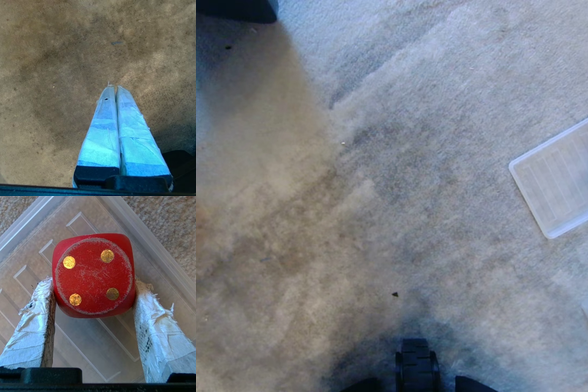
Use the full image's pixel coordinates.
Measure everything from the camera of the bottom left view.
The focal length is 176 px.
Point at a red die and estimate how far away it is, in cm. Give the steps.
Location: (92, 274)
Edge pixels: (90, 234), (96, 317)
Size in the image = √((96 − 90)² + (317 − 234)²) = 83 px
True size ≈ 5.5 cm
Distance = focal length × true size ÷ size in the image = 176 × 5.5 ÷ 83 = 11.7 cm
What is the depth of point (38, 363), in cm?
8.0
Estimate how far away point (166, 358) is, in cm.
8.0
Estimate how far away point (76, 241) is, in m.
0.114
